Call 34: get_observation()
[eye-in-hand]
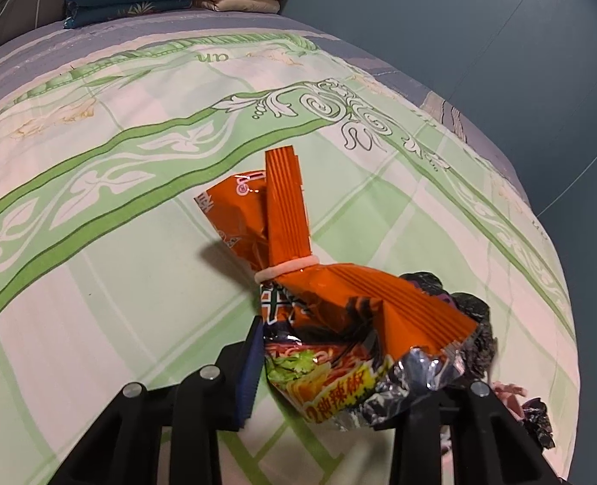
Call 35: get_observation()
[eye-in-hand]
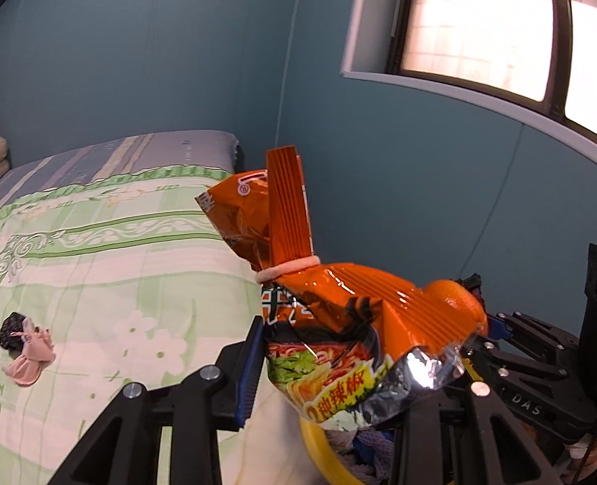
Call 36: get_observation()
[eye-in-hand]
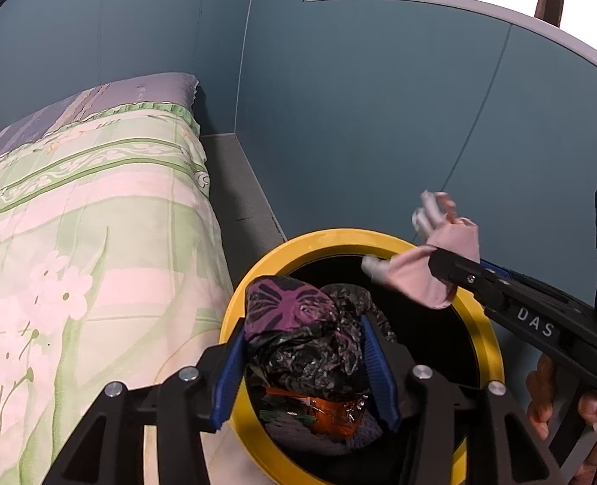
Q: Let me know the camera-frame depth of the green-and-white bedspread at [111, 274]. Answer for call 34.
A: As far as I can tell, the green-and-white bedspread at [111, 274] is 11.4cm from the camera.
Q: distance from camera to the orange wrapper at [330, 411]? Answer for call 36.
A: The distance from the camera to the orange wrapper at [330, 411] is 29.0cm.
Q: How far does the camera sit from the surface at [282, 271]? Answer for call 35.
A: The distance from the camera to the surface at [282, 271] is 10.8cm.
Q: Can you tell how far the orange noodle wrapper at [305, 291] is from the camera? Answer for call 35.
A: Seen from the camera, the orange noodle wrapper at [305, 291] lies at a depth of 9.5cm.
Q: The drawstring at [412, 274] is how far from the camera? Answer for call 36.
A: The distance between the lens and the drawstring at [412, 274] is 15.9cm.
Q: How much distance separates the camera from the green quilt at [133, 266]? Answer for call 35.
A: The z-distance from the camera to the green quilt at [133, 266] is 39.0cm.
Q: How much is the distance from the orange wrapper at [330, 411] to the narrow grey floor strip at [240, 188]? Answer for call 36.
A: The vector from the orange wrapper at [330, 411] to the narrow grey floor strip at [240, 188] has a length of 108.1cm.
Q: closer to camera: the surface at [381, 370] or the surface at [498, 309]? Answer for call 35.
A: Comparing the surface at [381, 370] and the surface at [498, 309], the smaller distance from the camera belongs to the surface at [381, 370].
